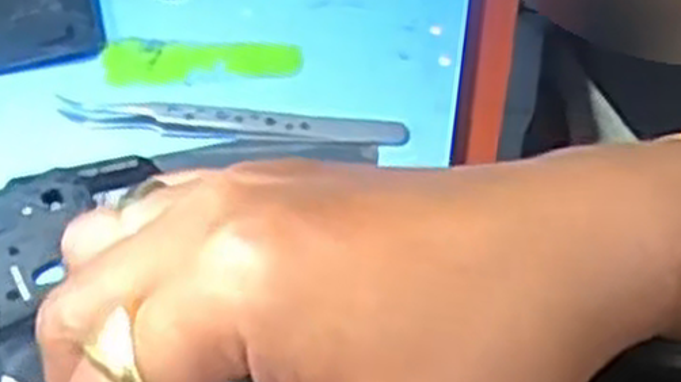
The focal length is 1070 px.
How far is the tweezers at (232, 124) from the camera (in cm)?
35.9
